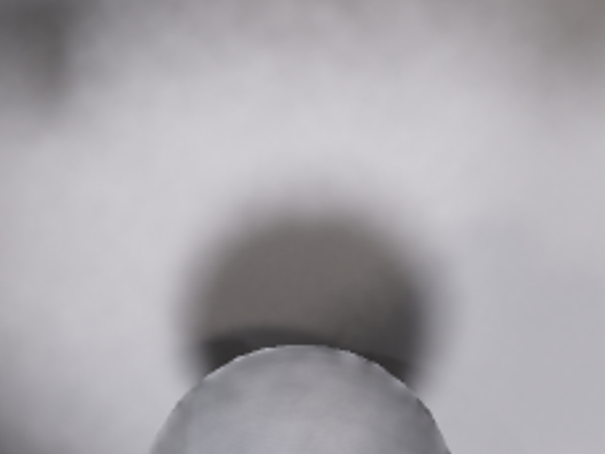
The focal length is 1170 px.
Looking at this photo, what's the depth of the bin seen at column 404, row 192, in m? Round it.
0.14 m

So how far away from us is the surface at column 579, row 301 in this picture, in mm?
152 mm

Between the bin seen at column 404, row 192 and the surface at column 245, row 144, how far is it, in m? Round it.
0.02 m

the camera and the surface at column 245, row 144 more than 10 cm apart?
Yep

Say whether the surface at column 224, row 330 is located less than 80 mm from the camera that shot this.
Nope

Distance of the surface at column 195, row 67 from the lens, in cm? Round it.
14 cm

